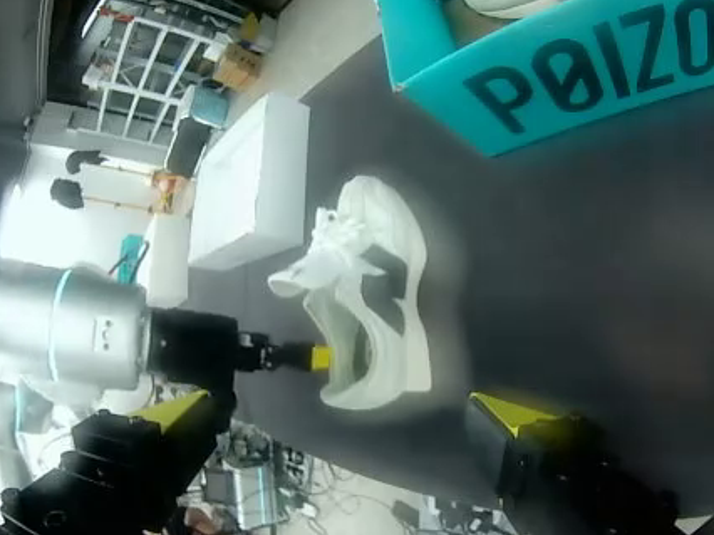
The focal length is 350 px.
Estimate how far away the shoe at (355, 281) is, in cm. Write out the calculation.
Actual span: about 24.5 cm
Endpoints: (322, 208), (409, 395)
Span in pixels = sqrt((409 - 322)^2 + (395 - 208)^2) = 206 px
Depth = focal length * actual span / span in pixels = 350 * 24.5 / 206 = 41.6 cm
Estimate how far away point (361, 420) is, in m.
0.46
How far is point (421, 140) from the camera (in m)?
0.44
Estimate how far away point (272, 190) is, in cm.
58.6
